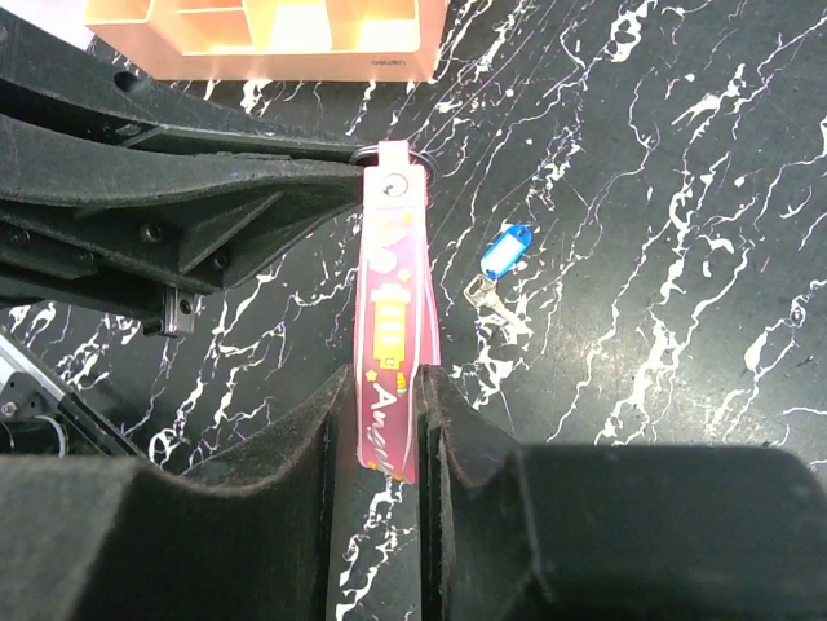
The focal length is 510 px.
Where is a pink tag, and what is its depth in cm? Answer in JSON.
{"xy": [397, 330], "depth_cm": 13.3}
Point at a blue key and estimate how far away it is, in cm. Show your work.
Pixel: (512, 245)
Edges: (485, 275), (528, 226)
Size in the image = sqrt((528 - 485)^2 + (275 - 226)^2) = 65 px
True size ≈ 5.1 cm
Distance from the camera = focal length * true size / size in the image = 510 * 5.1 / 65 = 40.0 cm
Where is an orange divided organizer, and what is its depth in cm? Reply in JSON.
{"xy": [178, 39], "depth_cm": 47.5}
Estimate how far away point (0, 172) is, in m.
0.122
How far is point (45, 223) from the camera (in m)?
0.137
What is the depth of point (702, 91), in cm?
37.8
